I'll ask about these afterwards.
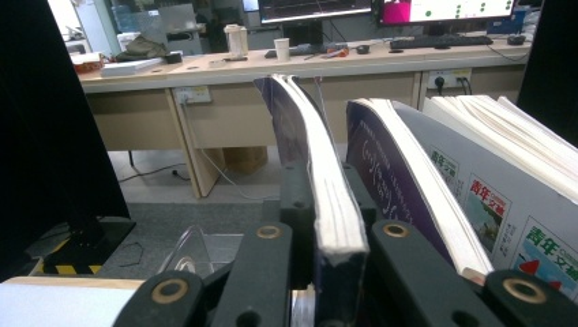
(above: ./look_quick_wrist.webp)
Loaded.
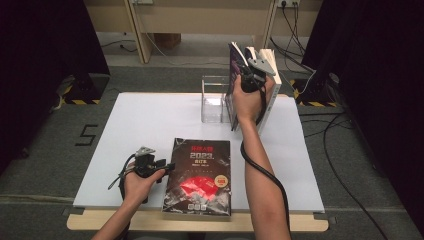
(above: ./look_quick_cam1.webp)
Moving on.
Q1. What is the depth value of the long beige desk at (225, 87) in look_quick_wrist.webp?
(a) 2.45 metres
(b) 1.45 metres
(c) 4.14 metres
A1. b

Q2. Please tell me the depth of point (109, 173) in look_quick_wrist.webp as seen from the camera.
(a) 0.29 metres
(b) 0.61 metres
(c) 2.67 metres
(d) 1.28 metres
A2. d

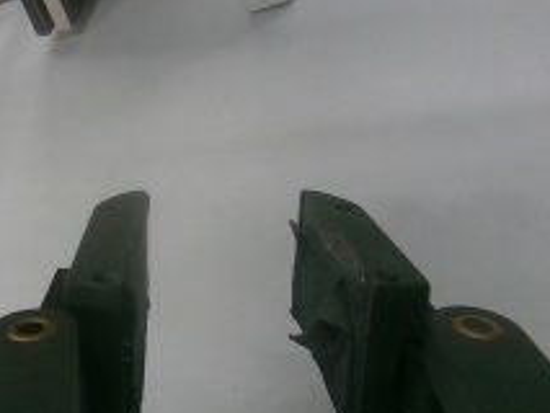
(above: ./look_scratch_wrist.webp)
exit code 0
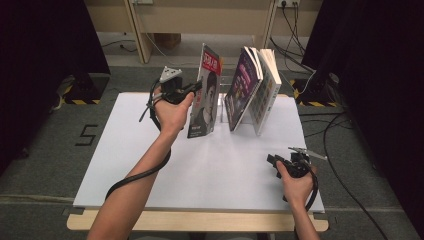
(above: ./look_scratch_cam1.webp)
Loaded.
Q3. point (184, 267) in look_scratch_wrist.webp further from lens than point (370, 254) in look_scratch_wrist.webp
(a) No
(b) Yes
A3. b

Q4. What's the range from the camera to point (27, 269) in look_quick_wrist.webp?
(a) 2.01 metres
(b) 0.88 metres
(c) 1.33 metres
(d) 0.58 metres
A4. c

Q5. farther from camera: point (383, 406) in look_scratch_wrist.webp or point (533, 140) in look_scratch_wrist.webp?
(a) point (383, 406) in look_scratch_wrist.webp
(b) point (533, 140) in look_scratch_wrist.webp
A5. b

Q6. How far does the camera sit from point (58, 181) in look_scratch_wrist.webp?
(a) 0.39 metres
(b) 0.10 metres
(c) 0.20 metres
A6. c

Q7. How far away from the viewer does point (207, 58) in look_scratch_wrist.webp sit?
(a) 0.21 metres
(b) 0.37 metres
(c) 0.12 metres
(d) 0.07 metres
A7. a

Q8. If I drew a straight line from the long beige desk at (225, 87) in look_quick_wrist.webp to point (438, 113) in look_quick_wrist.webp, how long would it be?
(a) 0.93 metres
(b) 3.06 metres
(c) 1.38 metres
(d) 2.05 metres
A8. c

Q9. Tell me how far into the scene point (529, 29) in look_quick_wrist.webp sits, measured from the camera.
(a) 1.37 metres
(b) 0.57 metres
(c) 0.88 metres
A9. a

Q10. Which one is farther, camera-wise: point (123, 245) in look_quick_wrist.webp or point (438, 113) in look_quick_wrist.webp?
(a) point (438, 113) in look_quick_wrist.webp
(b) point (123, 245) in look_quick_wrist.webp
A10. b

